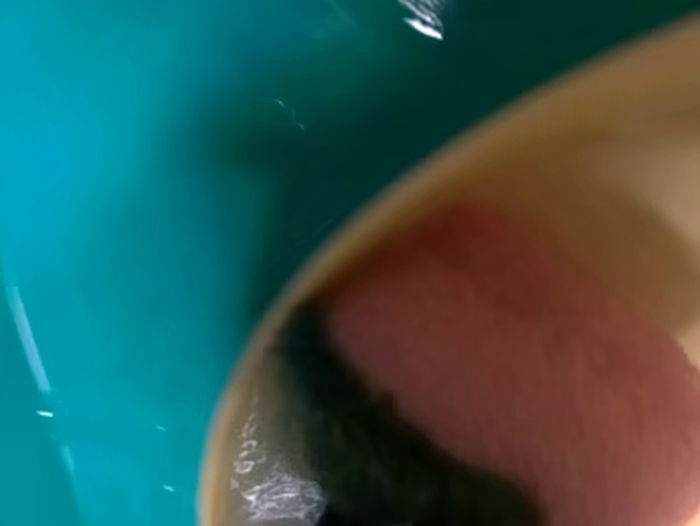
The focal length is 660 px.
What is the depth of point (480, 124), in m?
0.071
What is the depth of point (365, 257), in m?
0.079
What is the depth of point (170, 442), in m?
0.106
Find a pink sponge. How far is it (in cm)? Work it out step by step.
Pixel: (510, 355)
Edge pixels: (460, 460), (611, 292)
Size in the image = √((611 - 460)² + (460 - 292)²) = 226 px
Physical size ≈ 2.7 cm
Distance = focal length · physical size / size in the image = 660 · 2.7 / 226 = 7.9 cm
